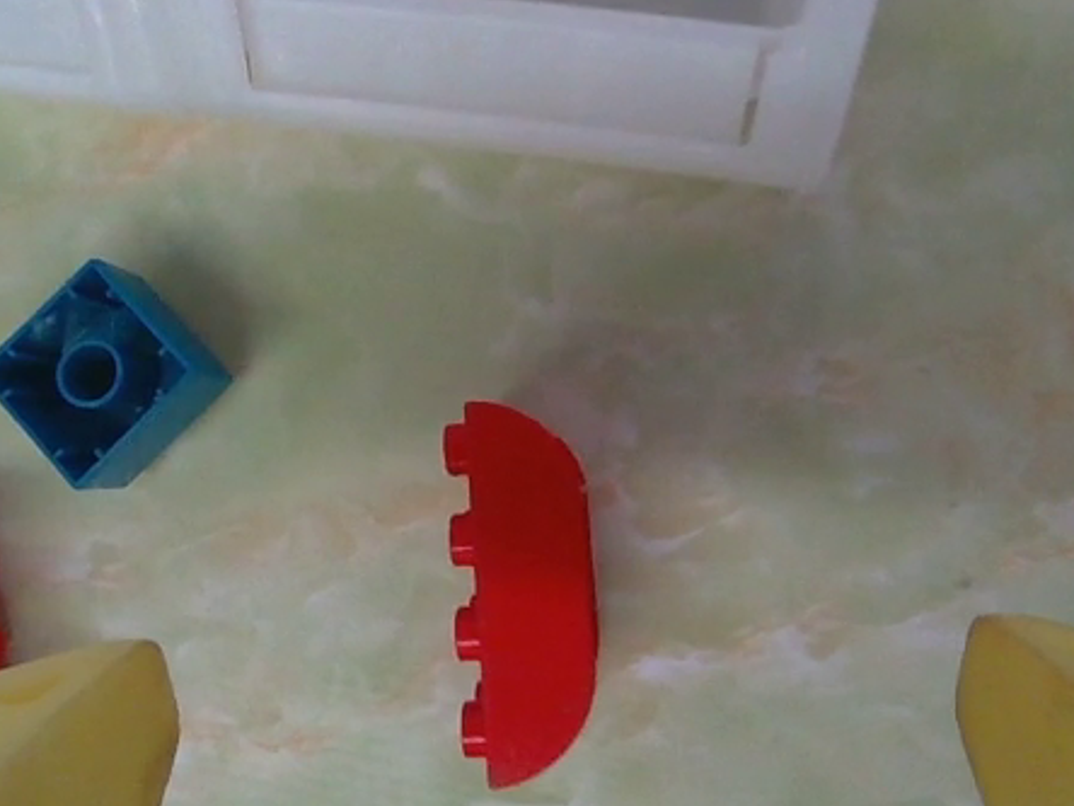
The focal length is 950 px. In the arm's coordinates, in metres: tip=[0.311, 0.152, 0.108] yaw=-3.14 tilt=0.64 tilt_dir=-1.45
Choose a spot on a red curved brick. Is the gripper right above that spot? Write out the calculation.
Red curved brick: pixel (526, 596)
Going straight down, the gripper lands at: (596, 600)
Gap right in the picture ≈ -0.011 m
Gap up in the picture ≈ 0.001 m
Picture right, in the arm's axes = (cos(yaw), sin(yaw)) = (cos(-3.14), sin(-3.14)) = (-1.000, -0.002)
Picture up, in the arm's axes = (-sin(yaw), cos(yaw)) = (0.002, -1.000)
Move = gap right × picture right + gap up × picture up = -0.011 × (-1.000, -0.002) + 0.001 × (0.002, -1.000) = (0.011, -0.001) m
New position = tip + move = (0.311, 0.152) + (0.011, -0.001) = (0.322, 0.151) m
Length of the move = √(0.011² + (-0.001)²) = 0.011 m
Lined up (within 0.02 m)? 0.011 < 0.02, so yes
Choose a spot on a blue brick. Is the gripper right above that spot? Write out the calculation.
Blue brick: pixel (102, 373)
Going straight down, the gripper lands at: (596, 600)
Gap right in the picture ≈ -0.097 m
Gap up in the picture ≈ 0.042 m
Picture right, in the arm's axes = (cos(yaw), sin(yaw)) = (cos(-3.14), sin(-3.14)) = (-1.000, -0.002)
Picture up, in the arm's axes = (-sin(yaw), cos(yaw)) = (0.002, -1.000)
Move = gap right × picture right + gap up × picture up = -0.097 × (-1.000, -0.002) + 0.042 × (0.002, -1.000) = (0.097, -0.042) m
New position = tip + move = (0.311, 0.152) + (0.097, -0.042) = (0.408, 0.110) m
Length of the move = √(0.097² + (-0.042)²) = 0.106 m
Lined up (within 0.02 m)? 0.106 ≥ 0.02, so no
